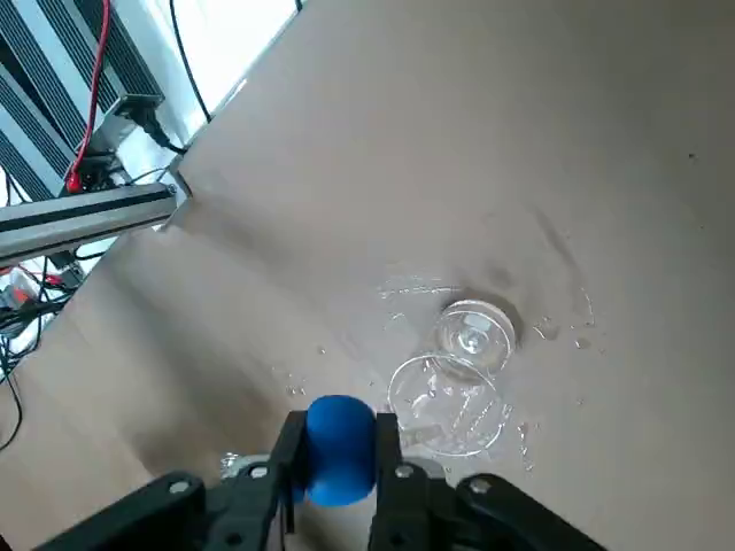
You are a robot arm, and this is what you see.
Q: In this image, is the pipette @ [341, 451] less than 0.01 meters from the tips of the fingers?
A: no
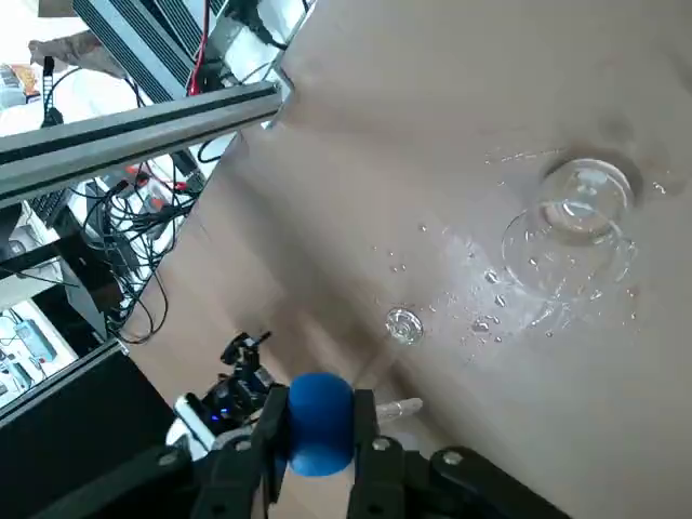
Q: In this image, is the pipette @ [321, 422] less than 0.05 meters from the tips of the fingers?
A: yes
